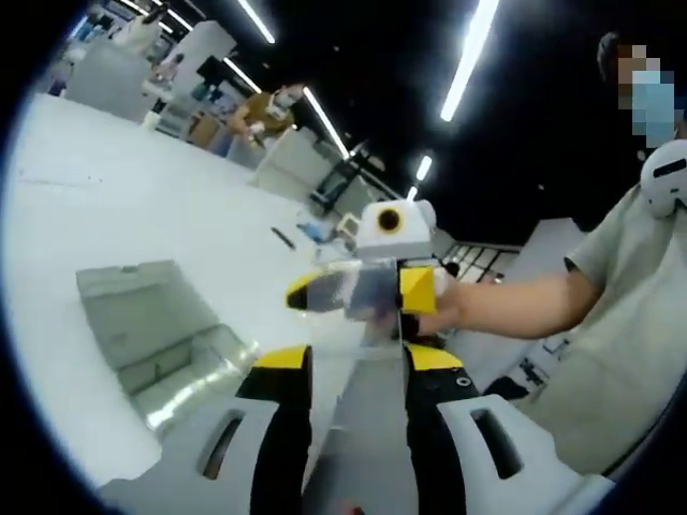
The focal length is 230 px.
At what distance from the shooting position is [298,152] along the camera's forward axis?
4.109ft

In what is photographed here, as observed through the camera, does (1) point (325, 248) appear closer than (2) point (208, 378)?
No

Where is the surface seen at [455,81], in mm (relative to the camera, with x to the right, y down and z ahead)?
(1054, -1746, 1689)

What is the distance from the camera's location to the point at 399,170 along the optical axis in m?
5.145

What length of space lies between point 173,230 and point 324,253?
0.565 m

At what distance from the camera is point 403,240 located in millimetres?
222

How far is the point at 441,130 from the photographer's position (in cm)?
314.3

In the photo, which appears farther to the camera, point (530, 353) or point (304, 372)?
point (530, 353)

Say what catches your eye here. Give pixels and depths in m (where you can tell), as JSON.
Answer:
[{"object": "open hinged lid", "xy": [134, 300]}, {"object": "clear divider plate", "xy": [370, 392]}, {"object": "guide fixture", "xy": [188, 370], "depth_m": 0.178}, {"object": "table", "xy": [129, 204]}, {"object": "grey shirt", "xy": [623, 322]}]

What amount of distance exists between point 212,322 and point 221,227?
0.355 meters

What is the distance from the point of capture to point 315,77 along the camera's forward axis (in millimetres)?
3473

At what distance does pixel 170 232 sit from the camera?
33.3cm

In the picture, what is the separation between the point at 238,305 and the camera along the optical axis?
34.5 centimetres

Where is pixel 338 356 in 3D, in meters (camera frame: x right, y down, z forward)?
(-0.008, 0.055, 0.110)

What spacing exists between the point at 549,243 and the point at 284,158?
3272 mm

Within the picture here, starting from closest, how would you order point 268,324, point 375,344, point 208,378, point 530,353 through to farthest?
1. point 375,344
2. point 208,378
3. point 268,324
4. point 530,353

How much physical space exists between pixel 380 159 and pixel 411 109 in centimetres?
205.3

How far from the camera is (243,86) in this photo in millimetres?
3037
